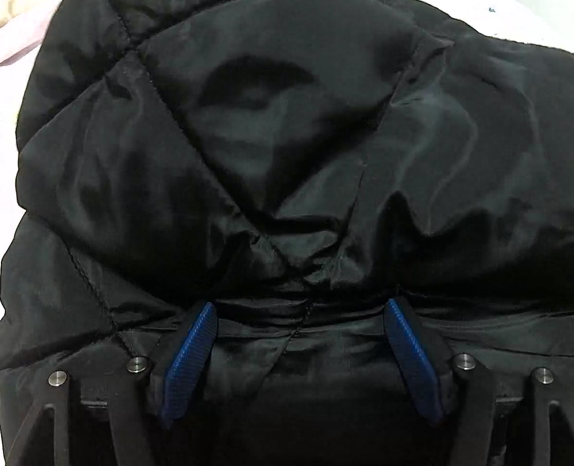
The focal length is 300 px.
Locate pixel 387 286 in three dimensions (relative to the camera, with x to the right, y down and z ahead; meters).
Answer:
(0.040, 0.021, 0.112)

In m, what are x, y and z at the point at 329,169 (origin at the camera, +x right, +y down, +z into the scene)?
(0.016, -0.024, 0.113)

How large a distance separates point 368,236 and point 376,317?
37mm

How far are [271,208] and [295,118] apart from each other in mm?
36

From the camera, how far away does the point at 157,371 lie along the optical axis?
0.071m

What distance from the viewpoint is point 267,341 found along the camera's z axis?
117mm

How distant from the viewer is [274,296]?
0.392ft

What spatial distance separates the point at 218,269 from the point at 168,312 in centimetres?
3.3

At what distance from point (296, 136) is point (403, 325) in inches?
3.08

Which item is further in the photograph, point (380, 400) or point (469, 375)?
point (380, 400)

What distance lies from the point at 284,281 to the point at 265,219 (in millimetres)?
26

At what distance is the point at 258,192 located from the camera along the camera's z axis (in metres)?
0.111

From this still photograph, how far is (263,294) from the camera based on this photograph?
0.119 meters

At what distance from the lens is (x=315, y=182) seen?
113mm

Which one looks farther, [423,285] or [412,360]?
[423,285]

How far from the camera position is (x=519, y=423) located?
5.1 cm

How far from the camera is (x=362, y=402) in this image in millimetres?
100

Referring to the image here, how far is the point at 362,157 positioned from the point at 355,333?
0.235 ft

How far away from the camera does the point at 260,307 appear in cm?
11.8

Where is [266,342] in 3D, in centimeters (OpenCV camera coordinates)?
(-0.9, 4.5, 11.7)
